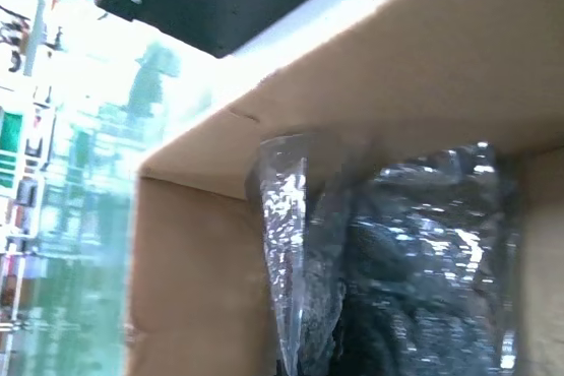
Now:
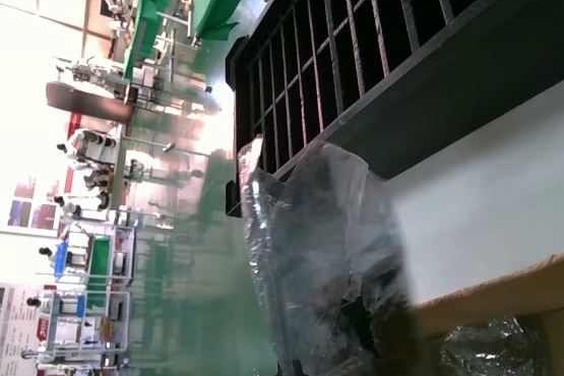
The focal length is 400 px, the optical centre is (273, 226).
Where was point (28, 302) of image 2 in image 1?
out of view
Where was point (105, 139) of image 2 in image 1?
out of view
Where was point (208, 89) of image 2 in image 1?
out of view
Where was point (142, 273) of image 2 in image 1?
[60, 159]
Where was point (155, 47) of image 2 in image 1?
out of view
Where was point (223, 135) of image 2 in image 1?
hidden
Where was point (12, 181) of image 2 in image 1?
out of view
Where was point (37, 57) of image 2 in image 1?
out of view
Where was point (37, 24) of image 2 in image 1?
out of view
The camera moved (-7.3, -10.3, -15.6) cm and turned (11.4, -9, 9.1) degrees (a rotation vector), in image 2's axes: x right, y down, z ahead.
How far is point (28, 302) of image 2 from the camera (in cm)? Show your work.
Same point in image 1: out of view, so can't triangulate
Depth ≈ 578.5 cm
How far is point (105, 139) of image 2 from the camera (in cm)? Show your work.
Same point in image 1: out of view, so can't triangulate
Depth ≈ 472.2 cm
